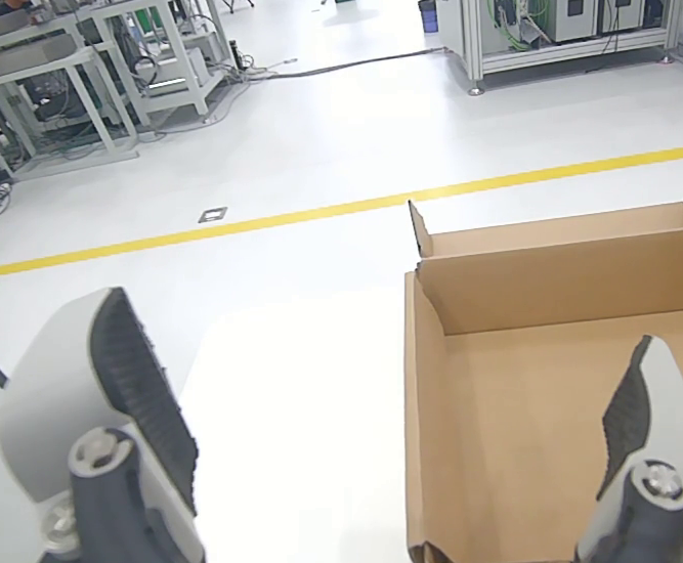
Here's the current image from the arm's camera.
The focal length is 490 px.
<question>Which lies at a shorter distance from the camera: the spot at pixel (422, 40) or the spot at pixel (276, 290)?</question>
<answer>The spot at pixel (276, 290)</answer>
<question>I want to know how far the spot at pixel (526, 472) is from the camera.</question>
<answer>0.28 m</answer>
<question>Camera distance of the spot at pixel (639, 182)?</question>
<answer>1.86 m</answer>
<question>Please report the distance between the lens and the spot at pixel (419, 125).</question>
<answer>2.76 m</answer>
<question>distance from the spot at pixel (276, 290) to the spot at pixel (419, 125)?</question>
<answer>1.45 m</answer>
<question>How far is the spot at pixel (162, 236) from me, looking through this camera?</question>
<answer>2.42 m</answer>
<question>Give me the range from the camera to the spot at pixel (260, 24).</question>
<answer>5.45 m</answer>
